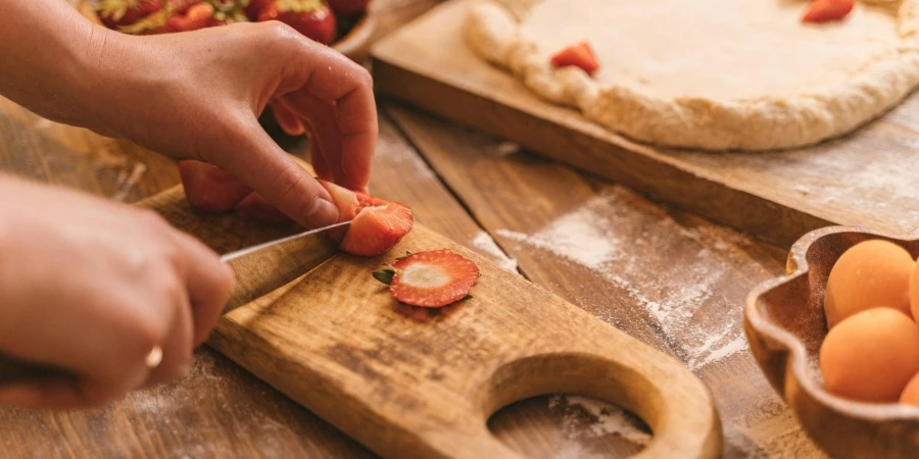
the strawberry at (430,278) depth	16.4 inches
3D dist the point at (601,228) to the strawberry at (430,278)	3.9 inches
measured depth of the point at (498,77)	22.2 inches
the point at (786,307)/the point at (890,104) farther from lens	the point at (890,104)
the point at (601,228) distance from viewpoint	19.2 inches
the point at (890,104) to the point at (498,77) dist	6.7 inches
